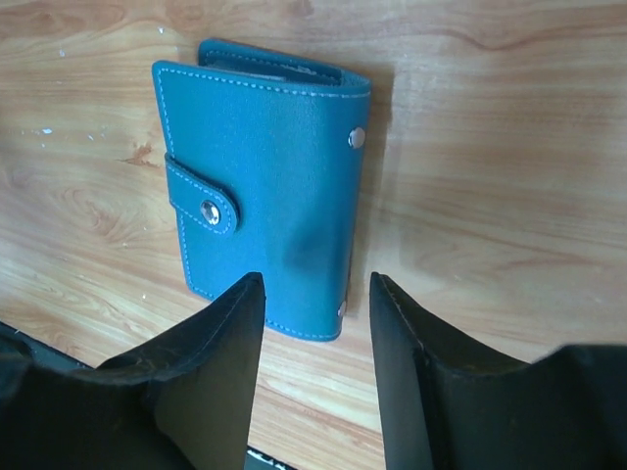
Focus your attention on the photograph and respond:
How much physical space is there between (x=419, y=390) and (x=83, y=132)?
21.4 cm

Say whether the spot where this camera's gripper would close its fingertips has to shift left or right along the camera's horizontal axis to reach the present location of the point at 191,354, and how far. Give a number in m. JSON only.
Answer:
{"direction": "left", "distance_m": 0.018}

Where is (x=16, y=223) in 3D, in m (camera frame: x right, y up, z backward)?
(-0.218, 0.008, -0.307)

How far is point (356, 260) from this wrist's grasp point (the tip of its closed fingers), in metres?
0.029

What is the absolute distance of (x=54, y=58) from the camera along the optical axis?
0.202 m

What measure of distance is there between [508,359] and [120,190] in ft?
0.680

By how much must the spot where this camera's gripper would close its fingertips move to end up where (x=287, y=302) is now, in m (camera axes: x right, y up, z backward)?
(-0.005, -0.009, -0.017)

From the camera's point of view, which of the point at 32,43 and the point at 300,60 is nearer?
the point at 300,60

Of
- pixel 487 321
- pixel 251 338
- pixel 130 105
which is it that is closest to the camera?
pixel 251 338

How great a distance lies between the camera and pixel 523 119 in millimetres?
115

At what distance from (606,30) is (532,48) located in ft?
0.052

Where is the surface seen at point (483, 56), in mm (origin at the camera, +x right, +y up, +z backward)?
(46, 48, -113)

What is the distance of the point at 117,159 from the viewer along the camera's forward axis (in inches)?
8.39

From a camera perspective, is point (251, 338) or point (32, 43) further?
point (32, 43)

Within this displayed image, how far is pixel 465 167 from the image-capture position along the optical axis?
0.129 m

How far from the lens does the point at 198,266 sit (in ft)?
0.614

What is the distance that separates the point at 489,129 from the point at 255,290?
0.084 metres

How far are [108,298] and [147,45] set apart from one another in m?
0.185

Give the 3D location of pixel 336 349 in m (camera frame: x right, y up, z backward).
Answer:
(0.011, -0.053, -0.197)

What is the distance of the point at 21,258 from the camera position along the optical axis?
332 mm

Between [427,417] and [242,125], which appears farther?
[242,125]

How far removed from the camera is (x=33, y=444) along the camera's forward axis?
36 millimetres

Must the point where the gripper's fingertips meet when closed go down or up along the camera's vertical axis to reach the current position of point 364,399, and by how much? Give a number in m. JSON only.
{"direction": "down", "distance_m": 0.062}

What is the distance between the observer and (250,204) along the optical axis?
0.151 meters

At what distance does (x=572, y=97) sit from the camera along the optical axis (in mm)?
107

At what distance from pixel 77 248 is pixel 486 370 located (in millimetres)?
280

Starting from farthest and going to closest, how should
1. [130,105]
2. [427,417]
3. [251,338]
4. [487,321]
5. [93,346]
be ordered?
[93,346] → [130,105] → [487,321] → [251,338] → [427,417]
